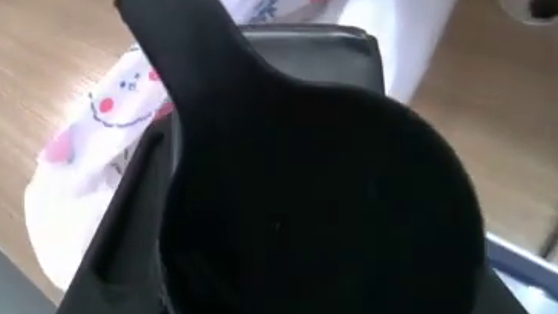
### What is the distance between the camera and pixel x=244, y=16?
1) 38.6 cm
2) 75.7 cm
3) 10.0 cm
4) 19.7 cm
1)

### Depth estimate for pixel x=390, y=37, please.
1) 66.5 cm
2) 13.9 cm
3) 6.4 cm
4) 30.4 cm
4)

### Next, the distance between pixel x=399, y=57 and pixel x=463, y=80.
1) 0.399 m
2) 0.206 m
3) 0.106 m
3)

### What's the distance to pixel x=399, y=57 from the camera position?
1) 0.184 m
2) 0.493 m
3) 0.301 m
3)

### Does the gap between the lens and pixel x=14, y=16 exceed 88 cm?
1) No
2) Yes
1)

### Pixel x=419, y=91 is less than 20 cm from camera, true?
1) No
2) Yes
1)

